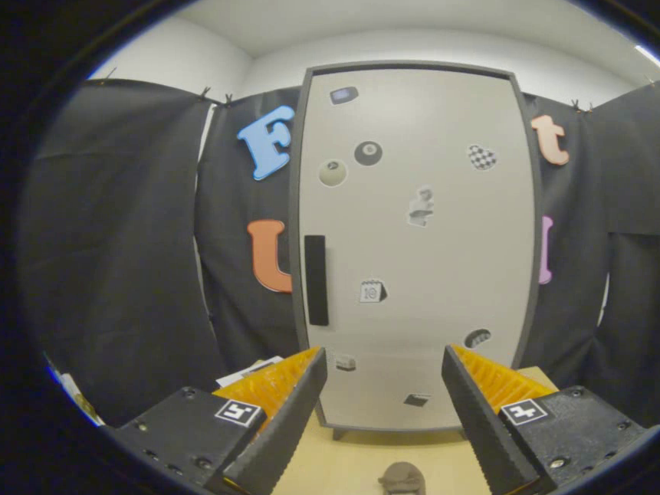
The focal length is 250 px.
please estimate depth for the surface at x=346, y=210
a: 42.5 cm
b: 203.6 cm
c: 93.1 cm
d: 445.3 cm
a
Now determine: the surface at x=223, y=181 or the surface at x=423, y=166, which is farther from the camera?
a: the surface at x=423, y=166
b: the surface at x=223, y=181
b
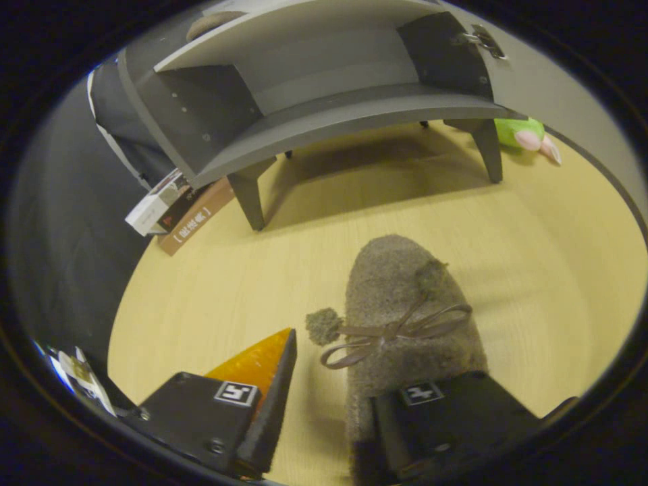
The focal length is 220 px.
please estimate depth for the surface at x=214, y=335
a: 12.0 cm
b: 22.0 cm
b
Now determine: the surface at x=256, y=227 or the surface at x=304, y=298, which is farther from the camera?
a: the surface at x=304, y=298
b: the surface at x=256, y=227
b
